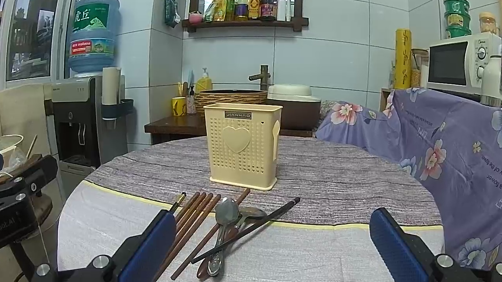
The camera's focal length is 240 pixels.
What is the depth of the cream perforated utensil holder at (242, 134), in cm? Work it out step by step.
Actual size ~ 14.0 cm
Opposite edges: (207, 143), (277, 148)
Apparent size = sqrt((277 - 207)**2 + (148 - 143)**2) = 70 px
Depth = focal length * actual size / apparent size = 240 * 14.0 / 70 = 48.0 cm
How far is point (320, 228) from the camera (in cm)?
34.0
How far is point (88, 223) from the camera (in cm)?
28.6
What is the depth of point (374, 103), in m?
1.44
